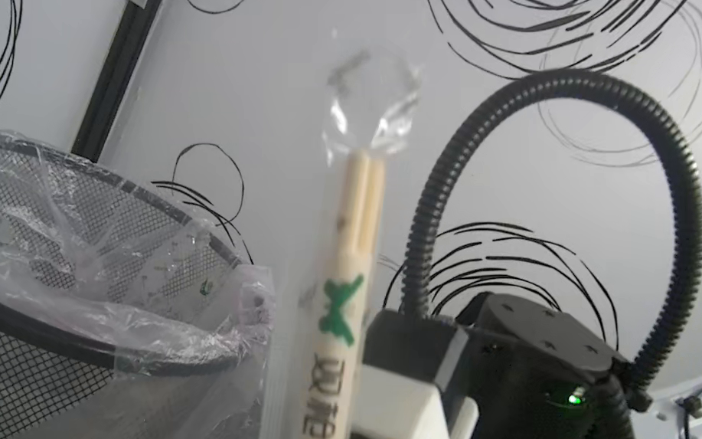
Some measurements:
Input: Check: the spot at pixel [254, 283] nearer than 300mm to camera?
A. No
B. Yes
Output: A
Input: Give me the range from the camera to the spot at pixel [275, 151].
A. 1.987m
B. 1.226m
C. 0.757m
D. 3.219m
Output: C
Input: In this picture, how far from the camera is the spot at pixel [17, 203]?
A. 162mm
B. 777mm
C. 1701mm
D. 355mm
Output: D
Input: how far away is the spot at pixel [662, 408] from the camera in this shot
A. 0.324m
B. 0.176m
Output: A
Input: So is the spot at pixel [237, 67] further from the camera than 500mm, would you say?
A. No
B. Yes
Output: B
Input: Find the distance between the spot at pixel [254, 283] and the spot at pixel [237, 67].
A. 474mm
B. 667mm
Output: A
